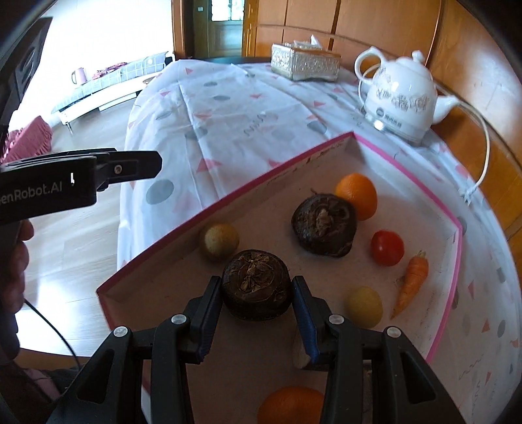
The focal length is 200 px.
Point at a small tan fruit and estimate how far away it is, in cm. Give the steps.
Location: (221, 241)
Edges: (199, 242), (239, 242)
Span in the image = 239 − 199 = 40 px
Physical span ≈ 2.5 cm
Depth = focal length × physical span / span in the image = 200 × 2.5 / 40 = 12.5 cm
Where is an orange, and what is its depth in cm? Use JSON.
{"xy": [357, 195], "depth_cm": 13.7}
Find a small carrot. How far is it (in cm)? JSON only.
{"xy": [411, 281], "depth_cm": 12.1}
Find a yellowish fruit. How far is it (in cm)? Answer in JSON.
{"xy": [364, 307], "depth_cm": 10.5}
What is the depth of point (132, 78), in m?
1.298
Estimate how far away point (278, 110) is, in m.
0.274
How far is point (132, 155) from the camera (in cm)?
9.3
